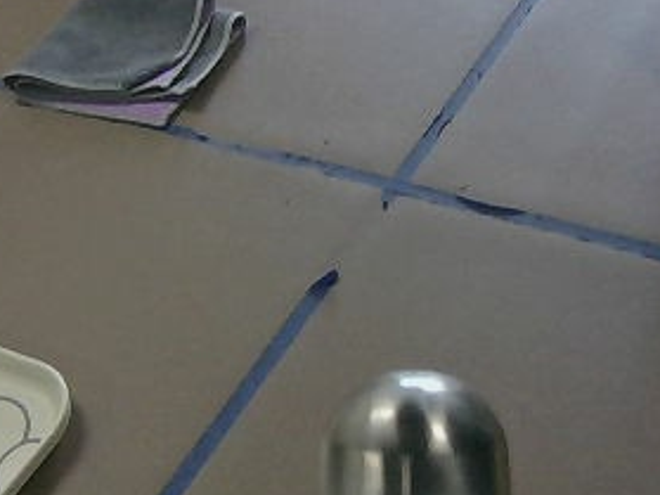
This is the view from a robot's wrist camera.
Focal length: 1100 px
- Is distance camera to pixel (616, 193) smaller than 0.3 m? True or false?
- False
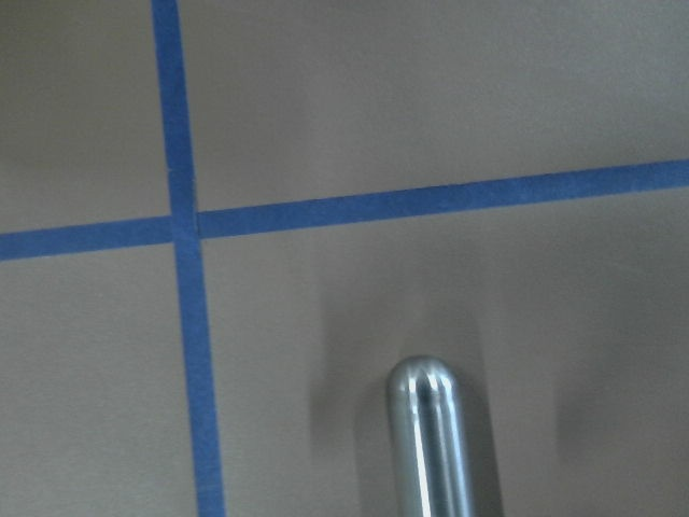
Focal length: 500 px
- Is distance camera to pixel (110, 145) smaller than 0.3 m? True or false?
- True
